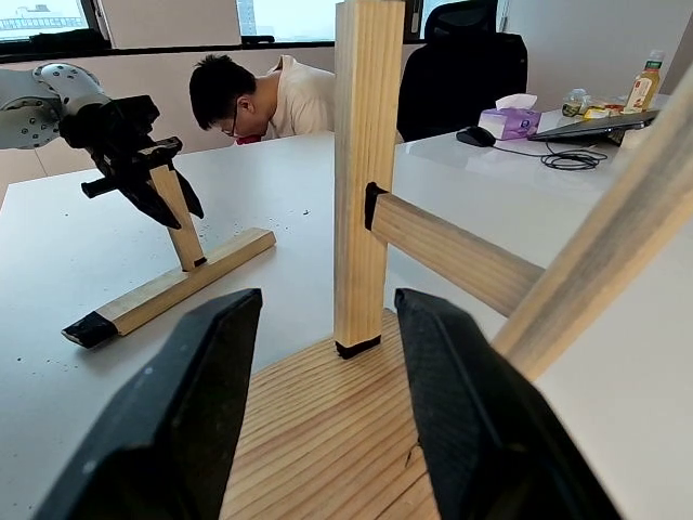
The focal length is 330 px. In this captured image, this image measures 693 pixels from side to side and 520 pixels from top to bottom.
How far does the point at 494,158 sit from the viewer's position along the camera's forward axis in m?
0.705

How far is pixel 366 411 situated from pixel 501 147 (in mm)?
771

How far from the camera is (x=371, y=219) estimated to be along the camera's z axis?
0.621ft

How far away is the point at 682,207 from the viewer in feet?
0.278

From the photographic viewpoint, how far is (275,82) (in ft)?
3.247

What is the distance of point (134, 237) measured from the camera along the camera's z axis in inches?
17.72

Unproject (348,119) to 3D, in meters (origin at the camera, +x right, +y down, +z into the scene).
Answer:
(0.004, -0.081, 0.168)

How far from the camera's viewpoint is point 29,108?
0.283 m

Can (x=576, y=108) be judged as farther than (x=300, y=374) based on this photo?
Yes

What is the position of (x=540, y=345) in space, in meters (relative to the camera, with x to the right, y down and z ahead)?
(0.075, 0.025, 0.123)

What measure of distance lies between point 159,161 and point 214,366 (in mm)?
324

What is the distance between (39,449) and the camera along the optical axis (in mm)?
214

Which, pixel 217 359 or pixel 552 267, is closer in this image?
pixel 217 359

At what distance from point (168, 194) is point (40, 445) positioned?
227 mm

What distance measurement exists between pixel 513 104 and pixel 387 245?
0.859 m

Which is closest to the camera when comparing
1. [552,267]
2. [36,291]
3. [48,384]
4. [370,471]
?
[552,267]

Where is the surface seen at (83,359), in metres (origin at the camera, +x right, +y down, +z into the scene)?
(-0.216, 0.068, 0.276)

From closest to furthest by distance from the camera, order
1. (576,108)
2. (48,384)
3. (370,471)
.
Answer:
(370,471), (48,384), (576,108)

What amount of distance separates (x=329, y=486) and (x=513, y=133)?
91.4 centimetres

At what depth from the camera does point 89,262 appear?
402 mm

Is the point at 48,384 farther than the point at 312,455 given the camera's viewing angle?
Yes

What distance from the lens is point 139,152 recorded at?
313 mm

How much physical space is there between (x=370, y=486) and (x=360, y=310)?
100mm
